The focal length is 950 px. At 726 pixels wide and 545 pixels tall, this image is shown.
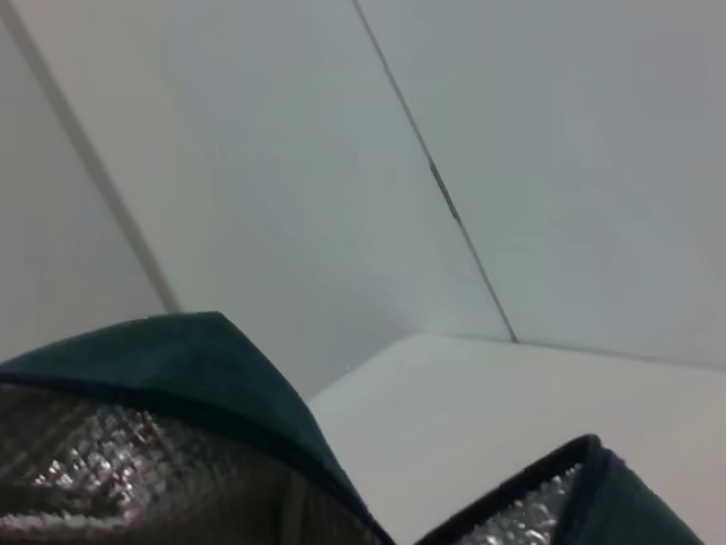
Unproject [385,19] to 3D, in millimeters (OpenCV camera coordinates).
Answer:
(15, -167, 623)

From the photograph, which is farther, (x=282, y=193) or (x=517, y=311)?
(x=282, y=193)

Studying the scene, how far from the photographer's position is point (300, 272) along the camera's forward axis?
0.944 metres

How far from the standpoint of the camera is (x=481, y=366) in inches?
27.98

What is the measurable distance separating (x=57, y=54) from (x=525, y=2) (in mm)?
842

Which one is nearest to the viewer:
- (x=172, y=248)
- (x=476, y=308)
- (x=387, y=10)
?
(x=387, y=10)

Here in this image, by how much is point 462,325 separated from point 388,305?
96 mm

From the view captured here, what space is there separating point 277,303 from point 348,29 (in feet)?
1.438

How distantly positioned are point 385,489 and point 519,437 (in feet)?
0.298

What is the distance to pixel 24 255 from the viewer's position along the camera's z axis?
4.389 ft

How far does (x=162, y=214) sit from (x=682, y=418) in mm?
808

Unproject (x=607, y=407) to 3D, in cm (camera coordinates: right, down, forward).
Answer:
(14.9, 8.2, 58.6)

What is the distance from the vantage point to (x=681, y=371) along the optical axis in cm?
58.0

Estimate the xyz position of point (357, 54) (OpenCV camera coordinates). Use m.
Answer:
(-0.004, -0.155, 0.669)

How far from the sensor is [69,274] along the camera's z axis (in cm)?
136.1

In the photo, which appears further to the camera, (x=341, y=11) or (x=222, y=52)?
(x=222, y=52)

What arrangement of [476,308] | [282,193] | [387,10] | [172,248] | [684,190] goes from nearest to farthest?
[684,190], [387,10], [476,308], [282,193], [172,248]

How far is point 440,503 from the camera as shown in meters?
0.568

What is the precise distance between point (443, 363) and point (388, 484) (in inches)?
6.12

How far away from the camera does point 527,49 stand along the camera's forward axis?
21.17 inches

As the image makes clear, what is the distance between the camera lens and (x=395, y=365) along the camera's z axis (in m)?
0.783

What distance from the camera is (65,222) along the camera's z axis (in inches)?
53.14

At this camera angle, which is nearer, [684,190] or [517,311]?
[684,190]
